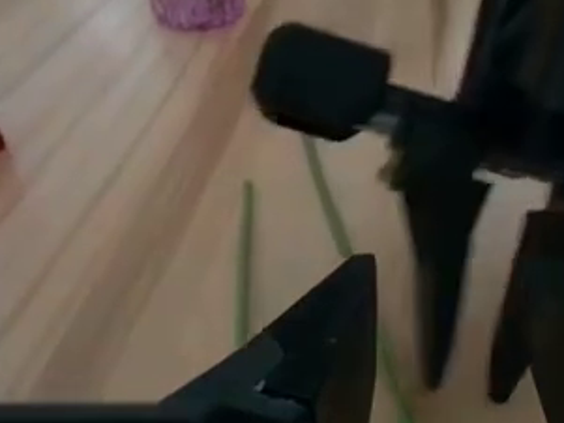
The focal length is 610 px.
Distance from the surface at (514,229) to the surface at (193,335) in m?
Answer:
0.158 m.
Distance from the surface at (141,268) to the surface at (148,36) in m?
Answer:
0.221 m.
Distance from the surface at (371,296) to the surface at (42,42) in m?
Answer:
0.425 m.
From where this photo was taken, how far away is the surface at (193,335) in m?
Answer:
0.264 m.
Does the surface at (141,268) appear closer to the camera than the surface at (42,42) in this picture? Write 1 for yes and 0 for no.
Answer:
1
